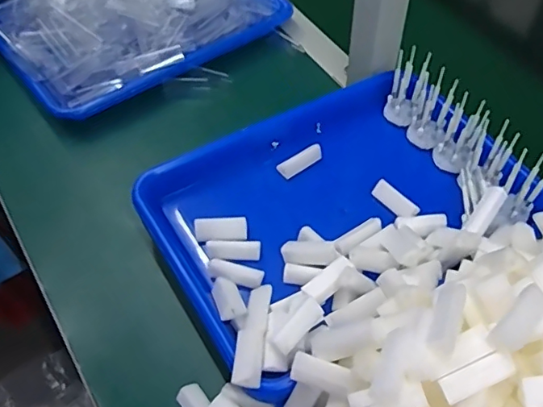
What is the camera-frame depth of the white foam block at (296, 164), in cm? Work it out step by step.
Edge pixels: (280, 174), (321, 149)
Actual span across the line of sight ≈ 4.8 cm
Apparent span = √((321 − 280)² + (174 − 149)²) = 48 px
Focal length ≈ 510 px
Distance from the camera = focal length × actual span / apparent span = 510 × 4.8 / 48 = 51.0 cm
